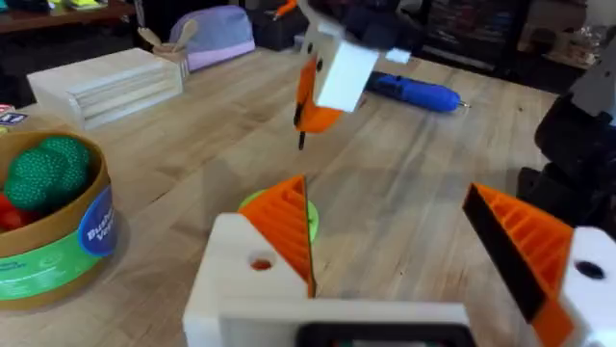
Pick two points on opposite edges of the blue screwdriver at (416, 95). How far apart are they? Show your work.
Real span ≈ 4.3 cm
Endpoints: (415, 104), (420, 81)
Apparent span = √((420 − 415)² + (104 − 81)²) = 24 px
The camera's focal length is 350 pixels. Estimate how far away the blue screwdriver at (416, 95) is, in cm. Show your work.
Depth = focal length × real span / apparent span = 350 × 4.3 / 24 = 62.7 cm
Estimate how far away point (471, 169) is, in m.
0.520
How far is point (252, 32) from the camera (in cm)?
83.2
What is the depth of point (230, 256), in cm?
10.7
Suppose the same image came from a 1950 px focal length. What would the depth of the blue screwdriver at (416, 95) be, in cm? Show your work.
Depth = focal length × real span / apparent span = 1950 × 4.3 / 24 = 349.4 cm
